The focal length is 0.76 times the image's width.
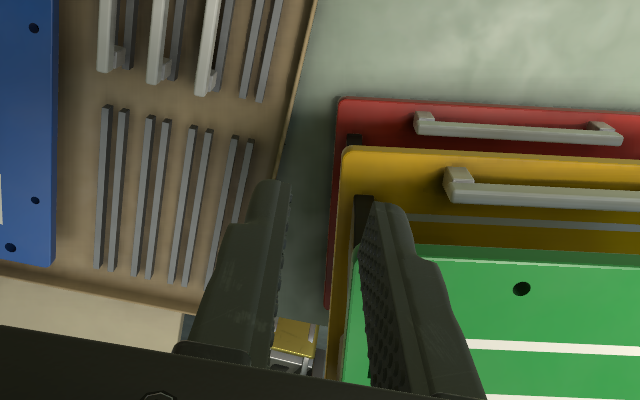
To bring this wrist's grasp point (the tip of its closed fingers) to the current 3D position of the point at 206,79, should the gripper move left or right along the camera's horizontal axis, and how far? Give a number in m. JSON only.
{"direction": "left", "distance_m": 0.079}

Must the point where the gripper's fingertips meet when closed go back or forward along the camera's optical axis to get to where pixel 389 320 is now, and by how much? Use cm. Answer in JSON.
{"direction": "back", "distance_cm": 4.9}

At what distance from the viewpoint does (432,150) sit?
0.914 ft

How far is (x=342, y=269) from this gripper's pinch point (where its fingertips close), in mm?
160

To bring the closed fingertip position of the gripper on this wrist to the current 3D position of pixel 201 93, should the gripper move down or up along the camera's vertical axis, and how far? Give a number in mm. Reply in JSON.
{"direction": "up", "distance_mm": 79}

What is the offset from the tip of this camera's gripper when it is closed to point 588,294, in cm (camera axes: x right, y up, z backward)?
(10.0, -3.0, -3.3)

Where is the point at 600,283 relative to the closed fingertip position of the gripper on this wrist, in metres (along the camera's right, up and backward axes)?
(0.103, -0.025, -0.030)

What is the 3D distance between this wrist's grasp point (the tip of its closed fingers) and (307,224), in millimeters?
281

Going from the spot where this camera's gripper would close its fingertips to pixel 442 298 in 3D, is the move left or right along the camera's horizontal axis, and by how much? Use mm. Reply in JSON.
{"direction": "right", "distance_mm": 26}

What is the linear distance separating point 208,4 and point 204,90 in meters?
0.056

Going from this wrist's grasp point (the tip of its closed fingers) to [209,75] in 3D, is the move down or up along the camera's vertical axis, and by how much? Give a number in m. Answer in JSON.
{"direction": "up", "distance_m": 0.092}

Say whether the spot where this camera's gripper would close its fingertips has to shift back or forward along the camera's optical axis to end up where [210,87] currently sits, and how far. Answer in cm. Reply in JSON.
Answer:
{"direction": "forward", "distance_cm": 19.3}

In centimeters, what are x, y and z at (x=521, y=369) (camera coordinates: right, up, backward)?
(8.3, -7.0, -20.3)

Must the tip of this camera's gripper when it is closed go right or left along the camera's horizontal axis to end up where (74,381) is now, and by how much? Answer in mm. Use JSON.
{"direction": "left", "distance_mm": 30}

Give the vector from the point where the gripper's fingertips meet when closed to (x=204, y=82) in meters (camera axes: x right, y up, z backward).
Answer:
(-0.080, 0.086, -0.182)

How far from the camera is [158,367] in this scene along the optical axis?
6.1cm

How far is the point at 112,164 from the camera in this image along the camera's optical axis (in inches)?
15.87

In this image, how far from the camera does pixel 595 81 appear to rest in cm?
37.4
